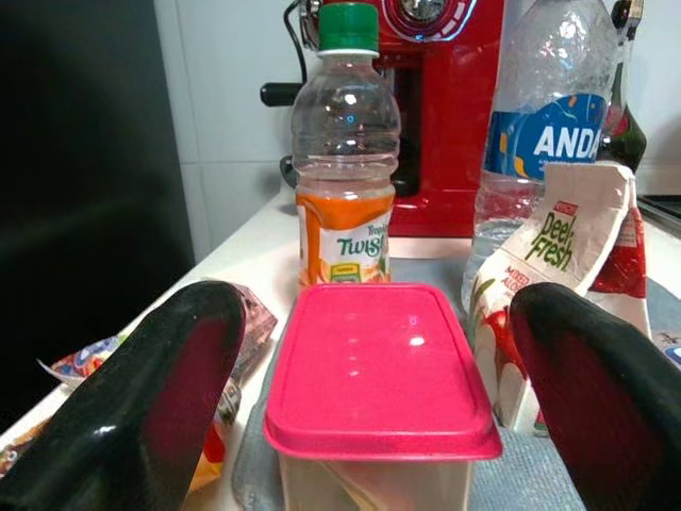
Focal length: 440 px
Query: camera to the container at (x=378, y=399) longer than camera to point (x=416, y=40)? (yes/no)
Result: No
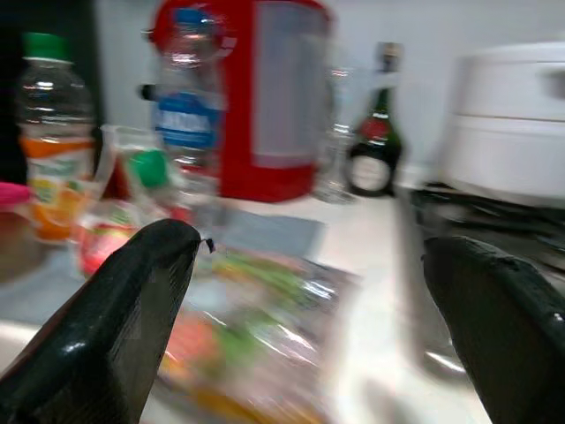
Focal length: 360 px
Query: camera to the dark bottle at (x=375, y=151) longer than camera to the juice bottle at (x=53, y=151)? (yes/no)
Result: Yes
